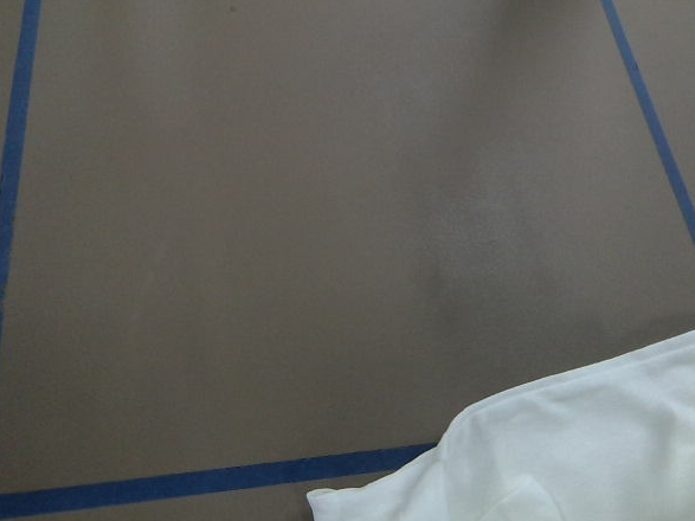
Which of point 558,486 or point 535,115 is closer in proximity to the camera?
point 558,486

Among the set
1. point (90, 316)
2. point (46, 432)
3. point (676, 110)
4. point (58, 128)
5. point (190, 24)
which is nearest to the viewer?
point (46, 432)

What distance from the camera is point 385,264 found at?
304 millimetres

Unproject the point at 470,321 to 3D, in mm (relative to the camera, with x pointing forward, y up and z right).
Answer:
(298, -33, 67)

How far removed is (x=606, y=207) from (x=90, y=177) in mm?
303

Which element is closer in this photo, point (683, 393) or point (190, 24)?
point (683, 393)

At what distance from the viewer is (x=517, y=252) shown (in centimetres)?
31.8

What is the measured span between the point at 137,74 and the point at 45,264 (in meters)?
0.128

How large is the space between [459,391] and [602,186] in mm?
165

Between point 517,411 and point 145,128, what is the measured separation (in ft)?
0.841

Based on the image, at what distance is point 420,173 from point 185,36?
0.562ft

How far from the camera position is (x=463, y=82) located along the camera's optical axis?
36.2 centimetres

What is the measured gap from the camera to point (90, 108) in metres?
0.318

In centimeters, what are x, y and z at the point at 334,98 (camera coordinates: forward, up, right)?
(34.3, 10.1, -0.8)

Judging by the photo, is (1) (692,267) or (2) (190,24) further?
(2) (190,24)

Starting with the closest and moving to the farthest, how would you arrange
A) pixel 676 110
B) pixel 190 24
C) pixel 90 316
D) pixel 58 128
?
1. pixel 90 316
2. pixel 58 128
3. pixel 190 24
4. pixel 676 110

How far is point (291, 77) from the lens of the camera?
34.5 centimetres

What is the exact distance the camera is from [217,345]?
0.275 metres

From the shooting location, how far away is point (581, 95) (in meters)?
0.371

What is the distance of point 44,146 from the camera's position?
12.02 inches

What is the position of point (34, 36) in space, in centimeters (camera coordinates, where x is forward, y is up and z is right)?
(33.2, 13.5, -18.8)

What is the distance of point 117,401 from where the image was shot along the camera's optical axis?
0.259 m
